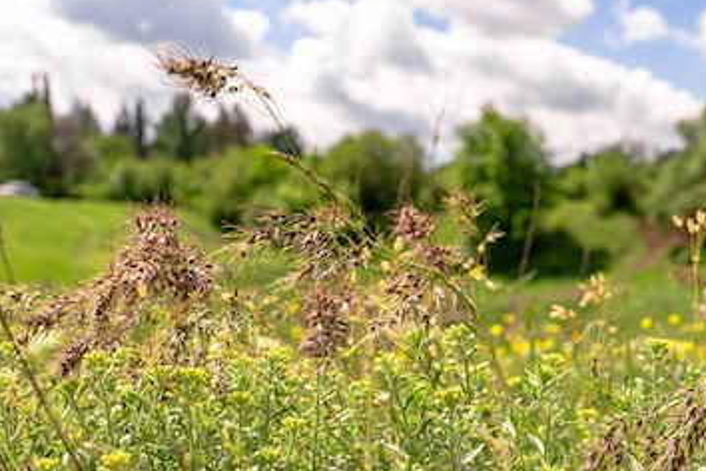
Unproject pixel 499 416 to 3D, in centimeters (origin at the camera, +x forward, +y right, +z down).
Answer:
(214, 34, 42)

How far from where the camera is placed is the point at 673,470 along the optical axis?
1.52 m

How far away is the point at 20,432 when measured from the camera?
2101mm

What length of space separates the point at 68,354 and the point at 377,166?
45239 millimetres

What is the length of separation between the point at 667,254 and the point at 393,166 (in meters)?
14.5

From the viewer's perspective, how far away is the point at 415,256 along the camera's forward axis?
2083mm

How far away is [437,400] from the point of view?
1.90m

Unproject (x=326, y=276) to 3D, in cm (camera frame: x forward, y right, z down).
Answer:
(205, -6, 9)

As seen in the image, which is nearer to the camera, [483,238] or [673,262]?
[483,238]

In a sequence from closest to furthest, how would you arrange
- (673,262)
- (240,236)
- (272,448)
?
(272,448) < (240,236) < (673,262)

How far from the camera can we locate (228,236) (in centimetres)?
222

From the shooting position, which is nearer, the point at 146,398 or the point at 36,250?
the point at 146,398

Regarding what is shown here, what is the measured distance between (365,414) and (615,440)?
66cm

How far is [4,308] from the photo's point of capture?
2153 millimetres

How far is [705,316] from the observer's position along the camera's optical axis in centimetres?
458

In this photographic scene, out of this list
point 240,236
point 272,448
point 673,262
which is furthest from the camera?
point 673,262

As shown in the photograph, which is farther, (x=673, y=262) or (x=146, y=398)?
(x=673, y=262)

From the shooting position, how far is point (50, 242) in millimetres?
46947

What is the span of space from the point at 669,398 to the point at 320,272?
85 centimetres

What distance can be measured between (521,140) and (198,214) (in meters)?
19.2

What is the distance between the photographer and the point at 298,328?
2.34m

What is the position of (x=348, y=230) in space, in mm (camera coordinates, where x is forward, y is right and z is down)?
(2227, -11, -11)

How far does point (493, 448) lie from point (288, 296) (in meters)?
0.65
